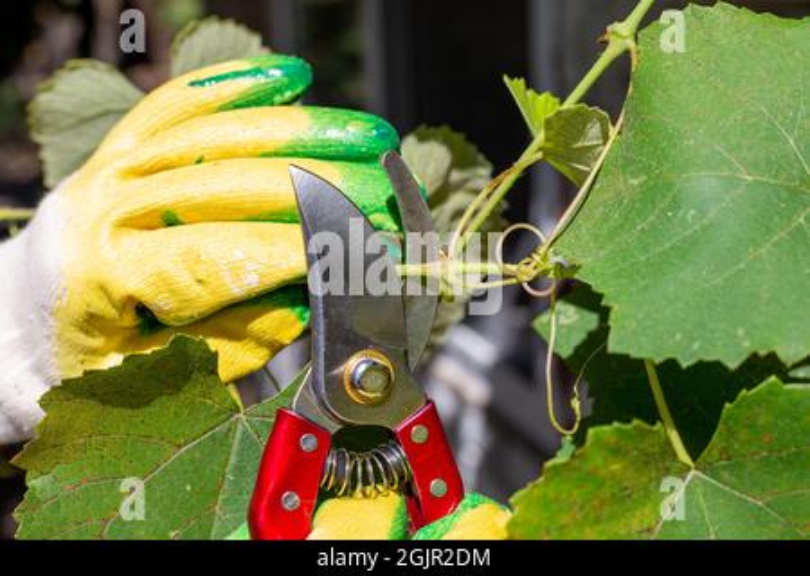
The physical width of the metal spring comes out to 14 mm.
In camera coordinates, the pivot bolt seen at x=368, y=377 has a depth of 577 mm.
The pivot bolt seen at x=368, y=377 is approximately 16 mm in width.
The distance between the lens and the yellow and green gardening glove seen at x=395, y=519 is 577 mm.
